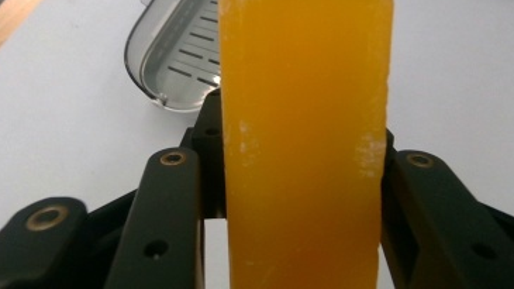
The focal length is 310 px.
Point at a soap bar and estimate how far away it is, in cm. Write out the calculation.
Position in the image: (306, 34)
Edges: (224, 134), (385, 134)
Size in the image = 385 - 224 = 161 px
Real size: about 3.7 cm
Depth = focal length * real size / size in the image = 310 * 3.7 / 161 = 7.1 cm
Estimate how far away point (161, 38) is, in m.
0.23
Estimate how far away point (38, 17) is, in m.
0.30
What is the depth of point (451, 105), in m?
0.24
